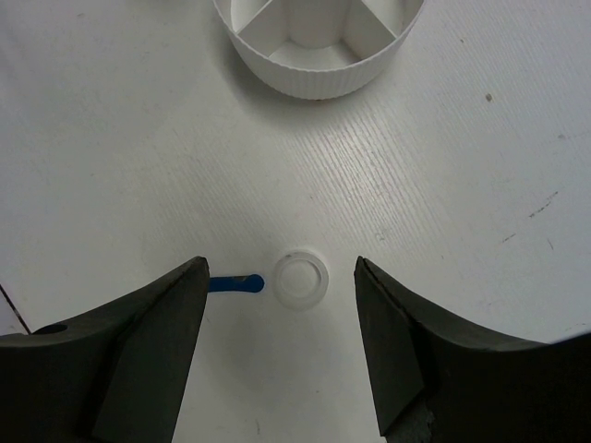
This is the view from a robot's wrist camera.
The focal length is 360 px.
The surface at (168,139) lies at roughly 33.1 cm from the camera.
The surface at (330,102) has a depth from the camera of 32.4 cm.
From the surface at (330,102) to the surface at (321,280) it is 16.1 cm.
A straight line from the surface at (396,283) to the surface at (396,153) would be 23.7 cm long.
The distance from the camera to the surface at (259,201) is 33.2 cm.
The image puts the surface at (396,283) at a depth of 11.1 cm.
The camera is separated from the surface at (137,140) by 33.2 cm.
